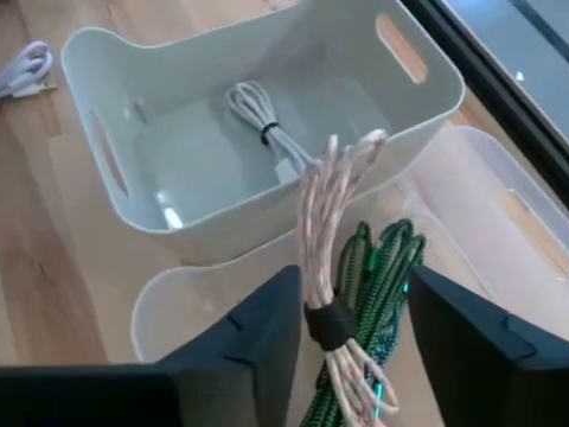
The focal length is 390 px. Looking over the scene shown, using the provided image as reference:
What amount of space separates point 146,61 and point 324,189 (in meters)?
0.158

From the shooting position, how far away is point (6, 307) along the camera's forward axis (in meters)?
0.243

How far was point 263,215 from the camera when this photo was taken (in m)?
0.200

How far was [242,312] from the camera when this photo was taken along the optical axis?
7.6 cm

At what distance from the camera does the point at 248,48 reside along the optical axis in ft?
0.914

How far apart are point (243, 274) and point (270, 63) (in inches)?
6.40

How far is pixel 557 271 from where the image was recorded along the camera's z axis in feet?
0.798

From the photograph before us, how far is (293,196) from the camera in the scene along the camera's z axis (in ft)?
0.642

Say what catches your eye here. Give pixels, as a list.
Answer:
- white cable (263,123)
- green cable (382,267)
- clear bin (554,250)

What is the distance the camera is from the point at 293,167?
258mm

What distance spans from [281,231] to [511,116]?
20.3cm

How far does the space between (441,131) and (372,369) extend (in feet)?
0.632

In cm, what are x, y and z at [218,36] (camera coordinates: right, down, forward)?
(-4.3, -11.8, 26.2)

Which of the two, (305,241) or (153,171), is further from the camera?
(153,171)

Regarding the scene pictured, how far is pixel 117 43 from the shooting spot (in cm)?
23.7

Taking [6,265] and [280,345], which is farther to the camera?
[6,265]

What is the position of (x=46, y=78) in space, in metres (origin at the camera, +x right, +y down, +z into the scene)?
(-0.179, -0.102, 0.310)

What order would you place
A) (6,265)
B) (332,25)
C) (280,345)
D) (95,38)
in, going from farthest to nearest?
(332,25)
(6,265)
(95,38)
(280,345)
